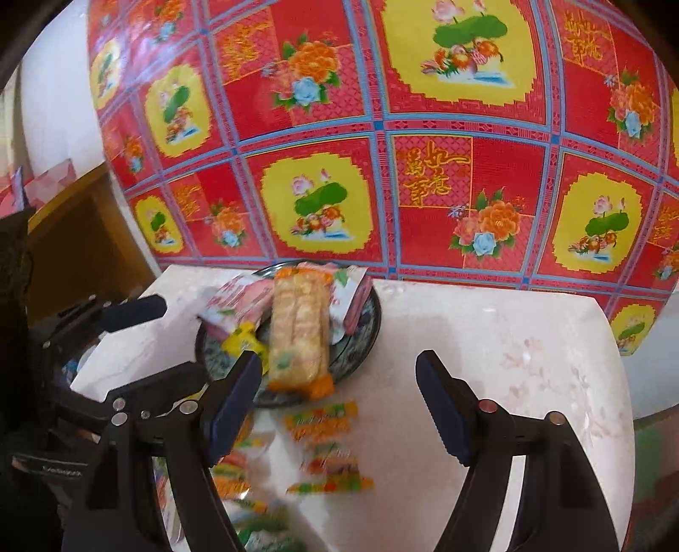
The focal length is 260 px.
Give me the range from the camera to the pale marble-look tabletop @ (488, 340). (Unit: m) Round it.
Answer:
About 0.19 meters.
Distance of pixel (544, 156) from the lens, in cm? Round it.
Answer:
About 14 centimeters.
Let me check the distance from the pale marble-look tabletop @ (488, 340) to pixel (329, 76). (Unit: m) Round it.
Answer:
About 0.25 meters.
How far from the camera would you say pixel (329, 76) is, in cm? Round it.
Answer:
About 16 centimeters.
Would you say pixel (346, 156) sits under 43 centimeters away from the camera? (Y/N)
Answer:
Y.
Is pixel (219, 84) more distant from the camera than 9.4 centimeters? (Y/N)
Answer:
Y.
